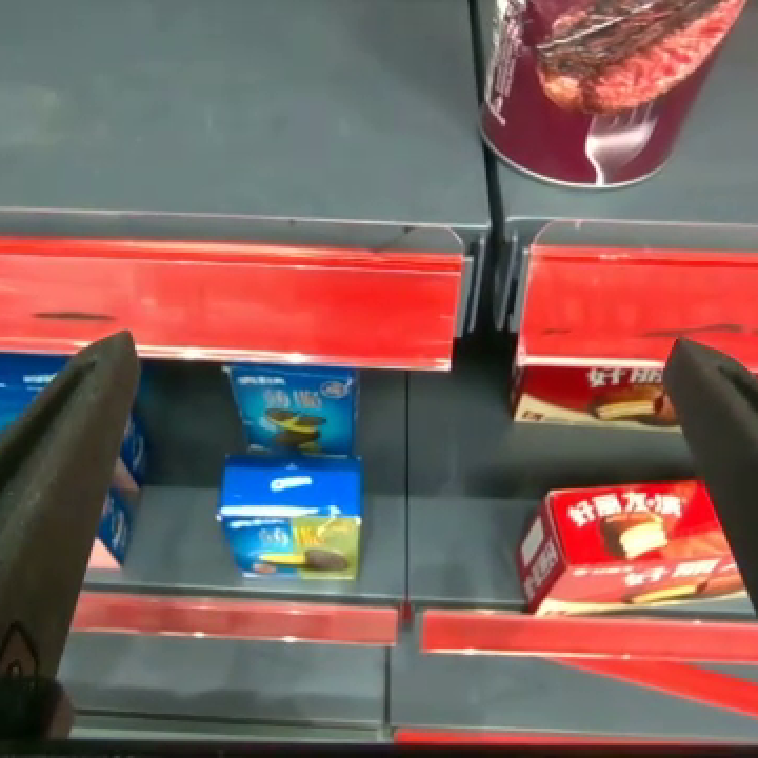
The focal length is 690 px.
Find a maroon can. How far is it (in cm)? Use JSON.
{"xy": [601, 62], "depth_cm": 18.2}
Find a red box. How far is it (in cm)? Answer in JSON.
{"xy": [624, 548], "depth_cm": 44.6}
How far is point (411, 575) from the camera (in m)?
0.533
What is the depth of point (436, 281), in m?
0.214
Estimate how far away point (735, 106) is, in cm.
23.5
